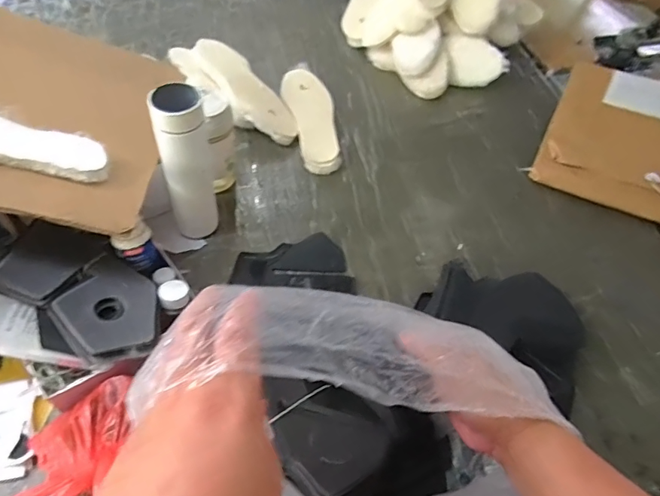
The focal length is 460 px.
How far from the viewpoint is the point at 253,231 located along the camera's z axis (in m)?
0.719

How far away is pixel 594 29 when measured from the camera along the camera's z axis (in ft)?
3.560

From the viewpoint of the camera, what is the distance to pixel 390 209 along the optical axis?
78.0 centimetres

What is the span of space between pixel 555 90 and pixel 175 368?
0.979m

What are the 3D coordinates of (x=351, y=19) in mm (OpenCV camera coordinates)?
(41, -492, 1037)

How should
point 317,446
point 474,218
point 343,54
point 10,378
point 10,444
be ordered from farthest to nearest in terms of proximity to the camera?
point 343,54
point 474,218
point 10,378
point 10,444
point 317,446

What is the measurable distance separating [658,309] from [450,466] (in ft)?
1.499

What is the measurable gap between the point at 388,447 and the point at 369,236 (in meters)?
0.393

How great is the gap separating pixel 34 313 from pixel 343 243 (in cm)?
43.3

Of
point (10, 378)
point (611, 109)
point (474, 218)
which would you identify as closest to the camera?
point (10, 378)

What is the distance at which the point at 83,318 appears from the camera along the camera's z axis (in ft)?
1.615

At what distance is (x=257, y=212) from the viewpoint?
739 mm

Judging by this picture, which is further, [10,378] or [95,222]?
[10,378]

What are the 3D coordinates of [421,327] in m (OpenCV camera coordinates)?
(0.060, 0.054, 0.317)

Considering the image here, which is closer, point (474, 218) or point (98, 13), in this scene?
point (474, 218)

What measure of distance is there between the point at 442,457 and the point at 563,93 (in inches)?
29.88

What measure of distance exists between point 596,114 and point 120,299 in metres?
0.842

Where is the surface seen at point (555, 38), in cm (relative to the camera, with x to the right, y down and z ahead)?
(51.3, -47.7, 114.9)

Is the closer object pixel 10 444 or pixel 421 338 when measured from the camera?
pixel 421 338

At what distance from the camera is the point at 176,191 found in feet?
2.027

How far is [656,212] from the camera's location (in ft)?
2.622

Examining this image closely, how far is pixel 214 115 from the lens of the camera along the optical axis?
0.646 metres

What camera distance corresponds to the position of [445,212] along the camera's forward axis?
77.9 centimetres
